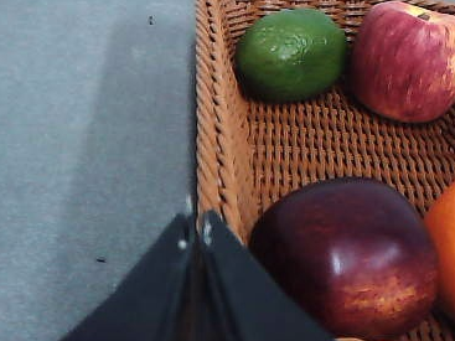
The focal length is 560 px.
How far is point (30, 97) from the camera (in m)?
0.359
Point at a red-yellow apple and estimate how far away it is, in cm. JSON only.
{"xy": [413, 53], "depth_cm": 32.8}
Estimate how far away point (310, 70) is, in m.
0.344
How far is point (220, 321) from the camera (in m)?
0.088
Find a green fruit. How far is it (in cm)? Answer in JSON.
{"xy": [291, 51], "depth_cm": 33.6}
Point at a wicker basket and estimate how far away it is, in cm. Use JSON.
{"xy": [258, 149], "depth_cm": 32.5}
